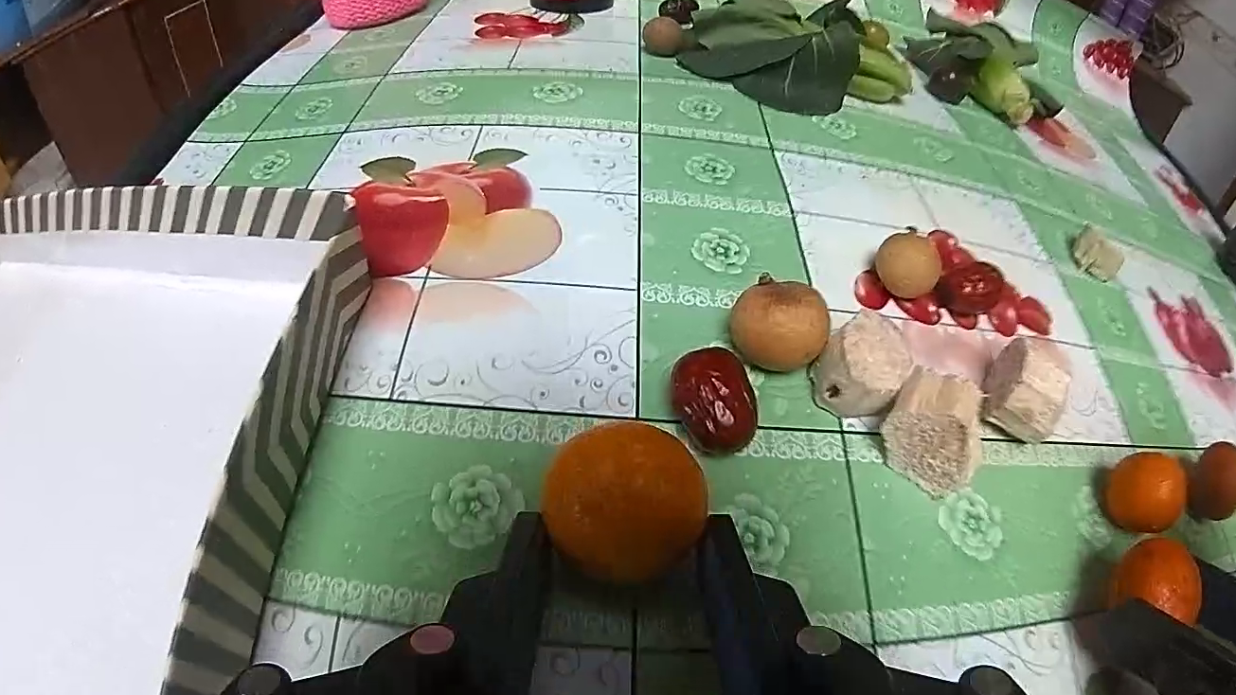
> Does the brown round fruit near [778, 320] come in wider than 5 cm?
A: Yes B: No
B
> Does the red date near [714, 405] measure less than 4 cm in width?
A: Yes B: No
A
